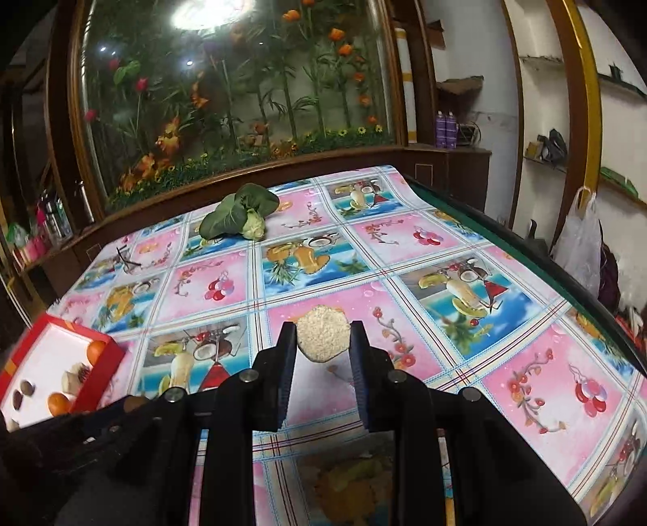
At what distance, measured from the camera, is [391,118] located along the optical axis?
3.726 feet

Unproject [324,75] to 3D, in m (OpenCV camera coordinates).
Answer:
(0.020, -0.971, 0.994)

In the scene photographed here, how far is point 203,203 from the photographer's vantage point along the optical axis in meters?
1.092

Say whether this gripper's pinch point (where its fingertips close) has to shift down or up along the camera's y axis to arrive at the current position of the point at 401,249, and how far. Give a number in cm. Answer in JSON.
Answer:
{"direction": "up", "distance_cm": 5.8}

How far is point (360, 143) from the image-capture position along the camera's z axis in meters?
1.166

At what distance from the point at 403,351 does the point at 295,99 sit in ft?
4.116

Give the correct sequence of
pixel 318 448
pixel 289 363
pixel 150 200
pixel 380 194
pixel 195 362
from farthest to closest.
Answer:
pixel 150 200
pixel 380 194
pixel 195 362
pixel 318 448
pixel 289 363

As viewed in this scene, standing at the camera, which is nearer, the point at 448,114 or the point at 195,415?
the point at 195,415

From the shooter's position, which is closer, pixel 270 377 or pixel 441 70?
pixel 270 377

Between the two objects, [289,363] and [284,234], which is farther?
[284,234]

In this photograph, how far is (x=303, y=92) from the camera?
102.4 cm

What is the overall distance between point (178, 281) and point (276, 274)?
148 millimetres

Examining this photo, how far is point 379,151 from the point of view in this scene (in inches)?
45.10

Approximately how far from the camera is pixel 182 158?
101.9cm

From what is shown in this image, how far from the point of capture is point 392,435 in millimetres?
125

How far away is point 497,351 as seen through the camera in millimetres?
157

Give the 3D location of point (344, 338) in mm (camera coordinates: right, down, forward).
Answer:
(12, 36, 122)

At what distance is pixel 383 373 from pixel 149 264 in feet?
1.440

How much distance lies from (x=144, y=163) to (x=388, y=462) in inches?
54.34

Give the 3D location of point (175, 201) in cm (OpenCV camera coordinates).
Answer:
(-70.9, -31.9, 103.9)

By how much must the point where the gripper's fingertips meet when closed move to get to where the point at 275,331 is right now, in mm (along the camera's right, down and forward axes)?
(-41, 21, 85)

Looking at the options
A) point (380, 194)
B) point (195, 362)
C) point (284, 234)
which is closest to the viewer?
point (195, 362)

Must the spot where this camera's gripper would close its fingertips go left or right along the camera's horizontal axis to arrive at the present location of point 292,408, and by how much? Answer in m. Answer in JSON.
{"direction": "left", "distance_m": 0.021}

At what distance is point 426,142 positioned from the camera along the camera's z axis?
49.12 inches

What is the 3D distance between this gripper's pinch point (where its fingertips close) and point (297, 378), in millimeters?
65

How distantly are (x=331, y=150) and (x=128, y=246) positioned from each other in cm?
102.1

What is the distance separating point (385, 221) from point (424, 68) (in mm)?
1301
